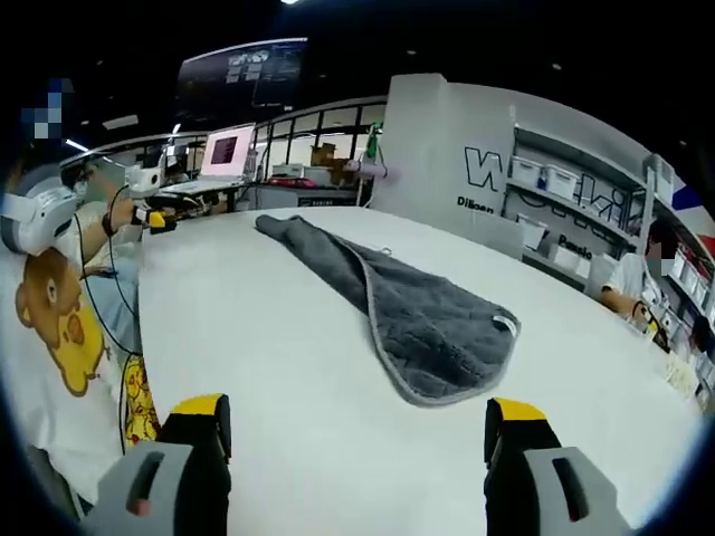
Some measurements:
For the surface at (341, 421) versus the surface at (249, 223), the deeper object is the surface at (249, 223).
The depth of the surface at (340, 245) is 49.2 cm.
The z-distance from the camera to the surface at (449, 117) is 212.2 cm.
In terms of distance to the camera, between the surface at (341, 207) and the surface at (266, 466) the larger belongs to the surface at (341, 207).
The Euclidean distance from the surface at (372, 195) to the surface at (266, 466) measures 318.9 cm.
